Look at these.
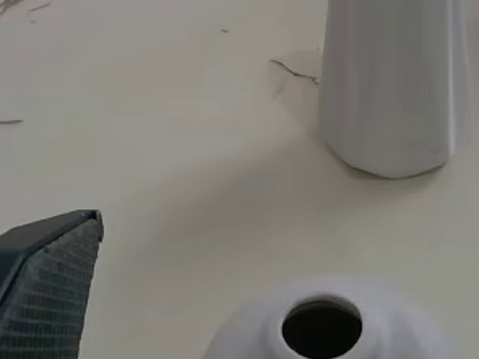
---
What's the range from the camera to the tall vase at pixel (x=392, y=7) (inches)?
10.4 inches
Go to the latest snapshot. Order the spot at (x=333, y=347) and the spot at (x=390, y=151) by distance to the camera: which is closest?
The spot at (x=333, y=347)
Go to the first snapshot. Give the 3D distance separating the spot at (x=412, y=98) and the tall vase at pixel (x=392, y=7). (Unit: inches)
1.7 inches
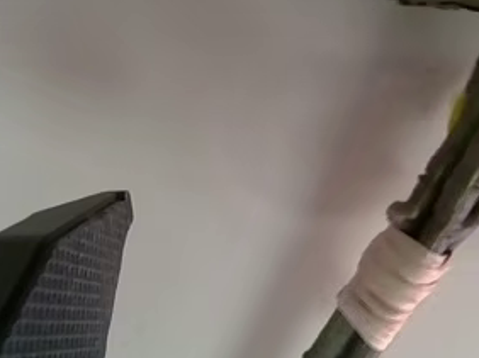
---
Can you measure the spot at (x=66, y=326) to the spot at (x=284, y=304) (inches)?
2.7 inches
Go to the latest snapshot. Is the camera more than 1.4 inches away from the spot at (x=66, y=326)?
Yes
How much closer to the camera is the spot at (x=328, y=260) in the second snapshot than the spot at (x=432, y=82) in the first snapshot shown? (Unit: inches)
5.6 inches
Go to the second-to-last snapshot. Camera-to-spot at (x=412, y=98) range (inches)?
11.1 inches
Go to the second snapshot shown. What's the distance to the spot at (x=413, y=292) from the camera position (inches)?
4.1 inches
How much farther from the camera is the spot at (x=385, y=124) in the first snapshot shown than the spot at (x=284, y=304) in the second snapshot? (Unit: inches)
5.7 inches
